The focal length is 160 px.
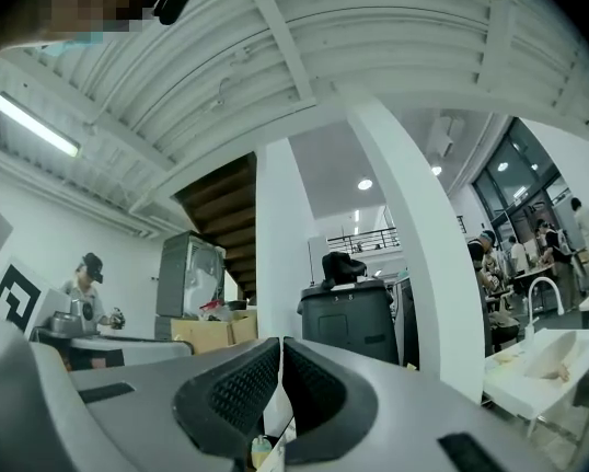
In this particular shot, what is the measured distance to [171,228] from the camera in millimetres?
2295

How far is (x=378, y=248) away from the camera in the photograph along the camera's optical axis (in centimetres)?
568.9

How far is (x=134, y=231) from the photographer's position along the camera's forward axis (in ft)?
6.920

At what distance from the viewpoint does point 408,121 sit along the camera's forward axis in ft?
11.772

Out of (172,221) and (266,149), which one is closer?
(266,149)

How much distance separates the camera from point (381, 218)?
620.5 cm

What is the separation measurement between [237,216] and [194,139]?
108.0 cm

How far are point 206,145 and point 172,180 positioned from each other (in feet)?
2.008

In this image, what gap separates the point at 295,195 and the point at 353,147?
3.432 metres

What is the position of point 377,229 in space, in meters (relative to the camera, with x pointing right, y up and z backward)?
(3.211, 0.297, -6.138)

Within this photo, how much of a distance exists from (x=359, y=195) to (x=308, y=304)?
5920mm

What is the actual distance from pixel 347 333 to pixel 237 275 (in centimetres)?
241.3

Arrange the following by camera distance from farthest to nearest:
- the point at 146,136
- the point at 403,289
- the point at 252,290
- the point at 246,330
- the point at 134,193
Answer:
the point at 252,290 > the point at 134,193 > the point at 146,136 > the point at 403,289 > the point at 246,330

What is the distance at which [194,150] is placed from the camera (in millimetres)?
1526

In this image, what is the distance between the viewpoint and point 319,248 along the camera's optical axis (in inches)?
89.88

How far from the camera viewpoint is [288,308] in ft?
3.658

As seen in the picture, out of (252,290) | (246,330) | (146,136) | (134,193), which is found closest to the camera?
(246,330)

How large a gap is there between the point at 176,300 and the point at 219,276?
54.2 cm

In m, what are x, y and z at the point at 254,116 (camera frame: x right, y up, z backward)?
(-0.340, 1.084, -1.315)

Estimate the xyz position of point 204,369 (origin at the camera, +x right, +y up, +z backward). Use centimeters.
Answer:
(-4.1, -6.1, -5.5)

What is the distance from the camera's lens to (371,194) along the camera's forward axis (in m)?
5.897

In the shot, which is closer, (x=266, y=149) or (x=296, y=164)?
(x=266, y=149)

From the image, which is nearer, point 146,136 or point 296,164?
point 146,136
